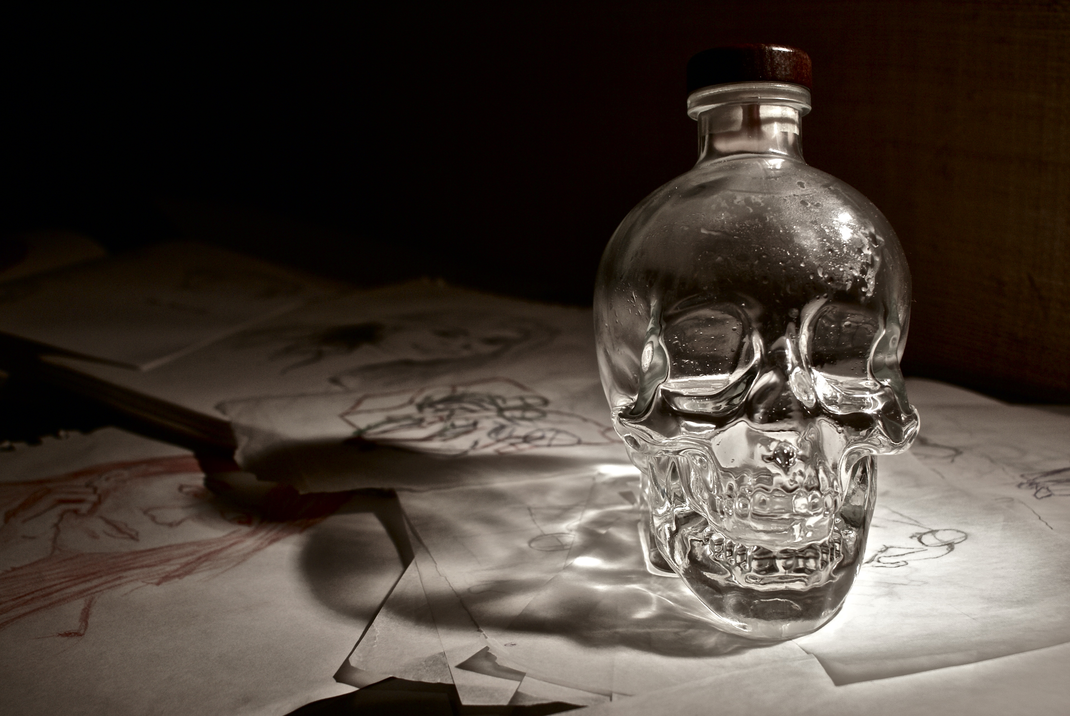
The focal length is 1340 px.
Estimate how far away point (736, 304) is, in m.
0.40
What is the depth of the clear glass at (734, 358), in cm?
45.5
